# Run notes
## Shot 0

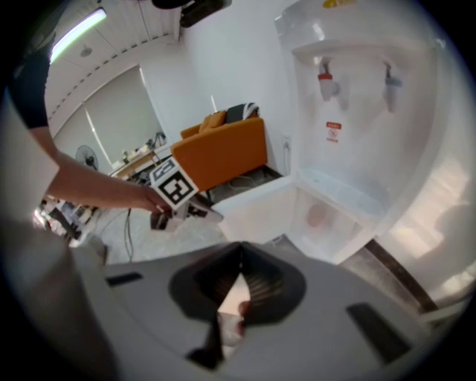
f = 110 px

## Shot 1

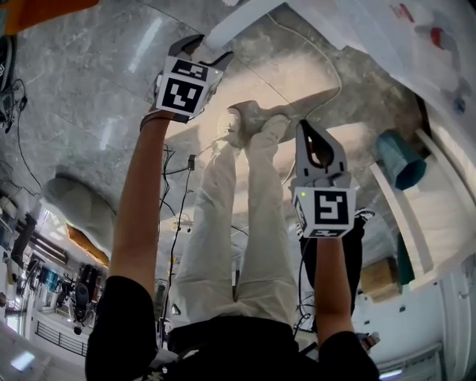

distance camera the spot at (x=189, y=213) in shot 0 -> About 236 millimeters
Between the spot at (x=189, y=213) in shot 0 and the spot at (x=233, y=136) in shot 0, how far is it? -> About 647 millimeters
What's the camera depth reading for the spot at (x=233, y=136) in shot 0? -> About 732 millimeters
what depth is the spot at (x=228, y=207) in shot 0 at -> About 318 millimeters
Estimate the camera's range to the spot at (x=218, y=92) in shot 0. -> About 1178 millimeters
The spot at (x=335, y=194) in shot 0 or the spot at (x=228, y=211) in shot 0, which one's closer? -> The spot at (x=335, y=194) in shot 0
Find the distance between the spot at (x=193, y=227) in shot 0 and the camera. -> About 762 millimeters
